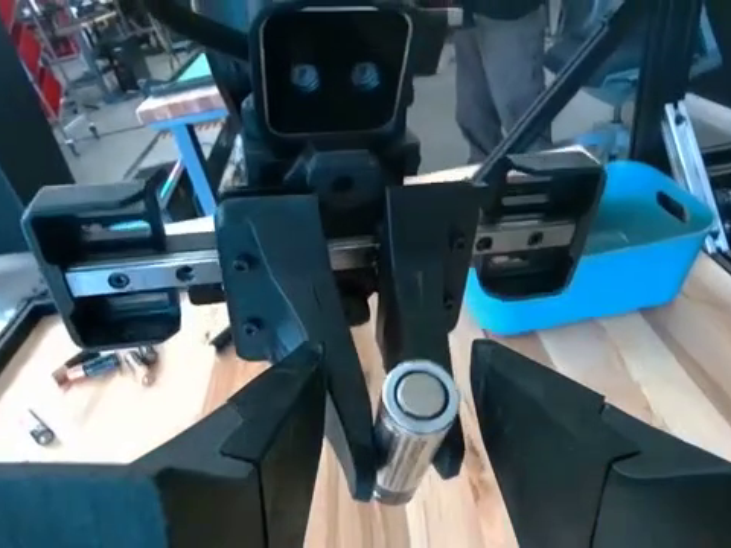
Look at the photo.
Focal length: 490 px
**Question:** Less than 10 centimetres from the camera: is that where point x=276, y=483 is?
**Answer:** yes

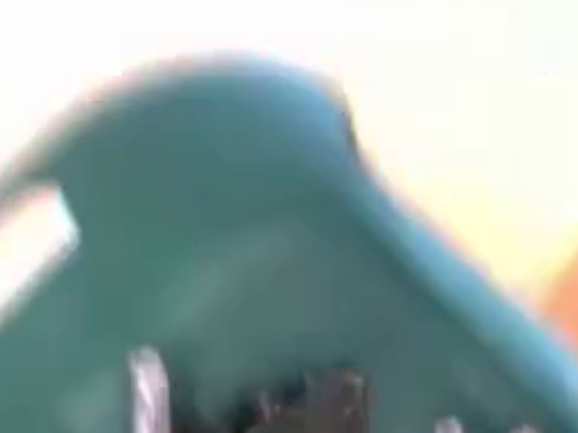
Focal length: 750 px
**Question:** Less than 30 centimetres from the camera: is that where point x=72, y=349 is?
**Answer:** yes

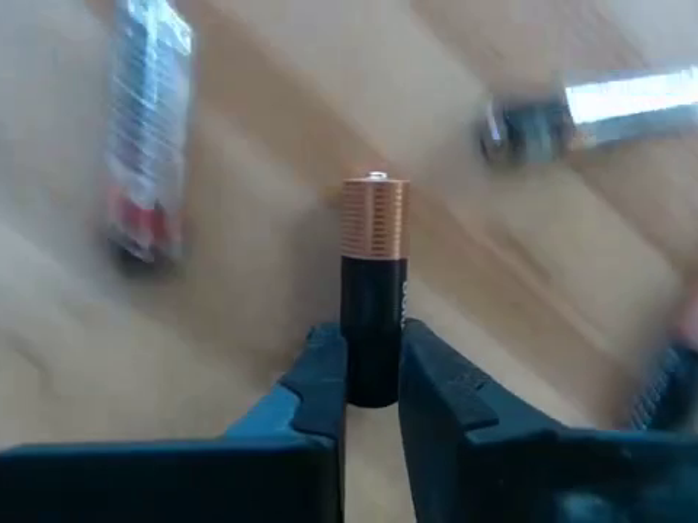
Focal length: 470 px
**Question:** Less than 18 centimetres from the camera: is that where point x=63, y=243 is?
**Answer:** yes

